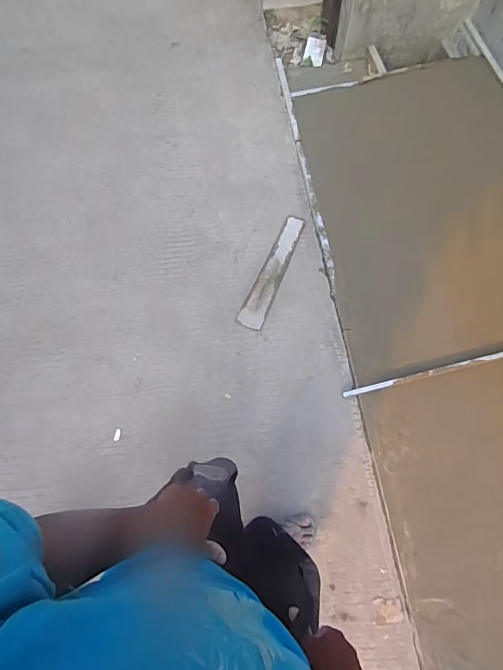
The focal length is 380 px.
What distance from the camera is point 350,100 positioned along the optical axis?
5.717 ft

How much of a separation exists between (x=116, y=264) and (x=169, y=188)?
0.42 m

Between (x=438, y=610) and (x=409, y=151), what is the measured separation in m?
1.74

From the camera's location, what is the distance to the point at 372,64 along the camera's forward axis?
1.92 meters

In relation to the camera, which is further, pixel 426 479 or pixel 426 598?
pixel 426 479

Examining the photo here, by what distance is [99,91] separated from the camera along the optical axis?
1.87m

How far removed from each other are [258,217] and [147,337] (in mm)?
682

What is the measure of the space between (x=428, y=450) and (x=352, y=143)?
138.9 centimetres

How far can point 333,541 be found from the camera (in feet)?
4.04

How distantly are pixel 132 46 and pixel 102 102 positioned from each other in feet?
1.42

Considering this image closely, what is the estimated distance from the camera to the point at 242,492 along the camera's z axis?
127.3 centimetres

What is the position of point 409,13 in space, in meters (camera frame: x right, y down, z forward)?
(0.773, -1.582, 1.794)

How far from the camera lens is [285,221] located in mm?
1581

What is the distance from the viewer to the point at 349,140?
179.7 cm

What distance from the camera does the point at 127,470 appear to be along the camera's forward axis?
4.197 feet

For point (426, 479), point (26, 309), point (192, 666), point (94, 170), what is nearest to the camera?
point (192, 666)

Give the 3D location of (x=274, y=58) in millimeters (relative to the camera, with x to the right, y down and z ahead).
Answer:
(124, -1491, 1959)

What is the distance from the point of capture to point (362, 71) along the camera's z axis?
1946 millimetres

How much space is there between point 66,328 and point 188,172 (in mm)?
865

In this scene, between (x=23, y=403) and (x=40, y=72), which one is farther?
(x=40, y=72)

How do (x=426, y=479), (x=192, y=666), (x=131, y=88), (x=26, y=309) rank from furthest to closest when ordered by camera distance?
(x=131, y=88)
(x=26, y=309)
(x=426, y=479)
(x=192, y=666)

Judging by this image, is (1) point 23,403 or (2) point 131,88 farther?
(2) point 131,88

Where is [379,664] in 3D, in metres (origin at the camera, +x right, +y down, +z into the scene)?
(0.347, 0.894, 1.132)
